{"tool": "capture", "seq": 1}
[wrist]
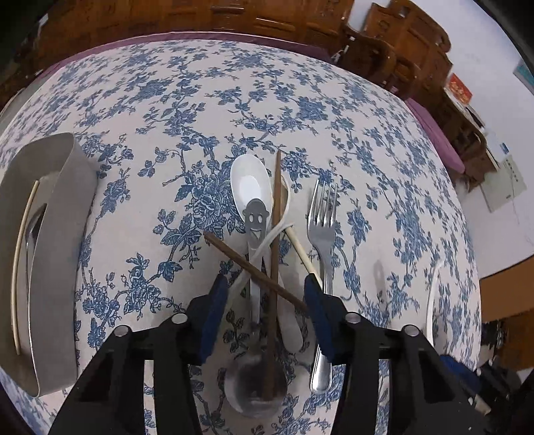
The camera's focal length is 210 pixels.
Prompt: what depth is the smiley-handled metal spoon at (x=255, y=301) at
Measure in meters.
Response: Roughly 0.14 m from the viewpoint.

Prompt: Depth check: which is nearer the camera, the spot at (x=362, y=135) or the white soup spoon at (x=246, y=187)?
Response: The white soup spoon at (x=246, y=187).

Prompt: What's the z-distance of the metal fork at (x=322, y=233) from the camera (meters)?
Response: Roughly 0.17 m from the viewpoint.

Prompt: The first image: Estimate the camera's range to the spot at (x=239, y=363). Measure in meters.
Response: About 0.12 m.

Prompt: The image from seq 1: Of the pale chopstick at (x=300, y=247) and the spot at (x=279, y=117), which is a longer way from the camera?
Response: Farther: the spot at (x=279, y=117)

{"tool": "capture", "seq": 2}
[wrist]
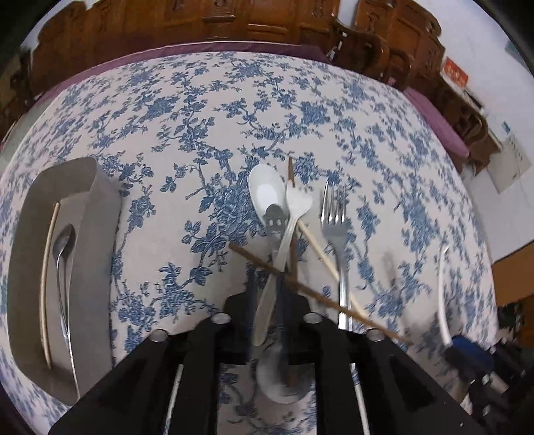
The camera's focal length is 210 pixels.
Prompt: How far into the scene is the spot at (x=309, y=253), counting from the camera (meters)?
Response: It's about 0.18 m away.

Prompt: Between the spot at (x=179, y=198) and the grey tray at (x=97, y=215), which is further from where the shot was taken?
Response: The more distant is the spot at (x=179, y=198).

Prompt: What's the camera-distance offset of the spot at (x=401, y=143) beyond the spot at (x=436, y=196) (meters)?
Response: That's about 0.04 m.

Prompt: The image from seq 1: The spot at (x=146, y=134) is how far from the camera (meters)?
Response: 0.17 m.

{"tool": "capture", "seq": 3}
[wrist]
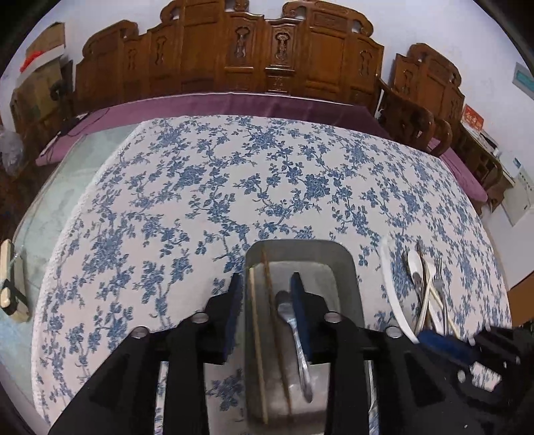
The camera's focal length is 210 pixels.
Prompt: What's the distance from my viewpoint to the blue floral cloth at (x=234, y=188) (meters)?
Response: Approximately 0.34 m.

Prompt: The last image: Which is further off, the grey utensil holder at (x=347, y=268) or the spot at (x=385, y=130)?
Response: It's the spot at (x=385, y=130).

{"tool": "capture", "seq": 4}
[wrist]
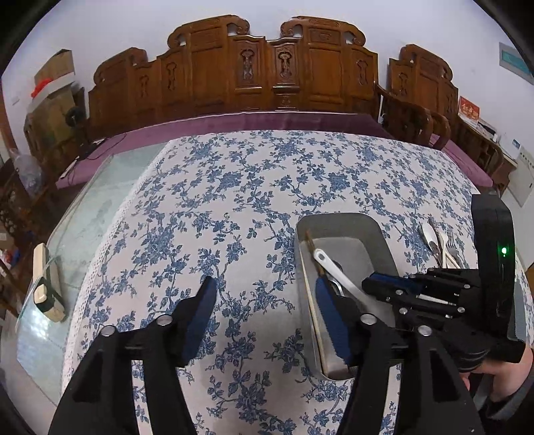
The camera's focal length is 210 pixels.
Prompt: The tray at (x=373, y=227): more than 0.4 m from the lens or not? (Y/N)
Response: N

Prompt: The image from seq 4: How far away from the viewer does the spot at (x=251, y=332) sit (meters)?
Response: About 0.23 m.

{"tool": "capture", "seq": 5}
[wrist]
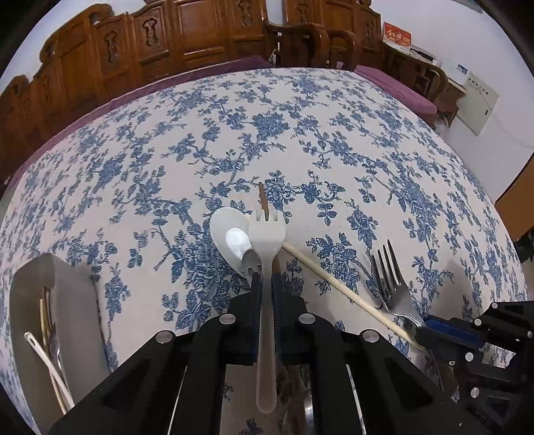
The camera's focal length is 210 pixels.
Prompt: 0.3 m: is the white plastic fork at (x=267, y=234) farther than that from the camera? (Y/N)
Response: N

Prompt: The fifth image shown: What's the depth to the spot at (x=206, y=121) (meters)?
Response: Estimated at 0.26 m.

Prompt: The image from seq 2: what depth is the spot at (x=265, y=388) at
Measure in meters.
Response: About 0.12 m.

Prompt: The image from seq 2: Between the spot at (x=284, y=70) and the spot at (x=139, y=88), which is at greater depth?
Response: The spot at (x=284, y=70) is the more distant one.

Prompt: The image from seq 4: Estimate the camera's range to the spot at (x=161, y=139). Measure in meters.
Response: About 0.90 m.

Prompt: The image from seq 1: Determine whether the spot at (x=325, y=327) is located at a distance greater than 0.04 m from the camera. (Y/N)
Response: Y

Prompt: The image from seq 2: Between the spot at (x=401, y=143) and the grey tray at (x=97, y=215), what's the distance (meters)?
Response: Around 0.43 m.

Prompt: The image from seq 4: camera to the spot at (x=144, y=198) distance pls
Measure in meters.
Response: 0.40 m from the camera.

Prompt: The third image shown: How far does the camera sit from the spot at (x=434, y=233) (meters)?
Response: 0.32 m, roughly.

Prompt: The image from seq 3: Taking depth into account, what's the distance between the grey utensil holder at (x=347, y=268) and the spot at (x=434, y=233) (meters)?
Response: Looks like 0.28 m.

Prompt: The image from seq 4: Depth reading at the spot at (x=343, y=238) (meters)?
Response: Roughly 0.31 m.

